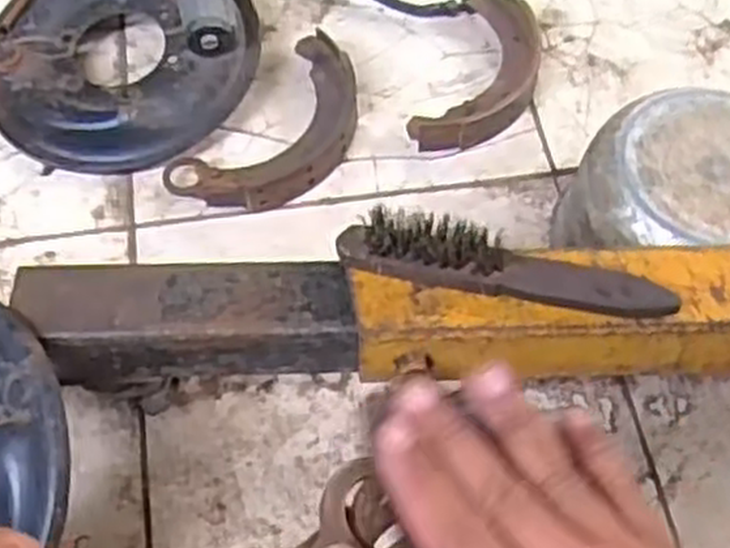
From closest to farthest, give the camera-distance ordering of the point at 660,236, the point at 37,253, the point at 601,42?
1. the point at 660,236
2. the point at 37,253
3. the point at 601,42

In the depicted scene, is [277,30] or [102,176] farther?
[277,30]

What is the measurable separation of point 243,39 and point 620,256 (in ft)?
1.505

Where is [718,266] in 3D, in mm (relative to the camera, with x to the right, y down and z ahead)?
(253, -5, 666)

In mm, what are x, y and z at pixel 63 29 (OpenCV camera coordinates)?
(-297, -241, 974)

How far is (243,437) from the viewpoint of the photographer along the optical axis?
770 millimetres

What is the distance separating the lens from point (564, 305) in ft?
2.105

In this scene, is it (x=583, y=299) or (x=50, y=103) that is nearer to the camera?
(x=583, y=299)

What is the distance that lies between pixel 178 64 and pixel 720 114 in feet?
1.651

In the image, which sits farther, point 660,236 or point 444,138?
point 444,138

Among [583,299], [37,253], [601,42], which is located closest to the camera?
[583,299]

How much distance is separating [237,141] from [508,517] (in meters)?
0.687

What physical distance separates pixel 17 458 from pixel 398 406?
39.8cm

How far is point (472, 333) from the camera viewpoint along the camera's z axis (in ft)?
2.108

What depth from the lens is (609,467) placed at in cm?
32.7

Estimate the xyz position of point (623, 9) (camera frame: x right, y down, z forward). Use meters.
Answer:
(0.282, -0.288, 1.033)

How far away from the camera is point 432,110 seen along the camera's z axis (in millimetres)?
954

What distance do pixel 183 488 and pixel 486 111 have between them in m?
0.447

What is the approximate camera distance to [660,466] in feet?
2.499

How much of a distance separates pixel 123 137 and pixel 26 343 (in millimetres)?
330

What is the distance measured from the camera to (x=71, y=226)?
2.905 feet

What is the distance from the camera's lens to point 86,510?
739mm

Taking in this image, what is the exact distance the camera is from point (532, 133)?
93.8 centimetres
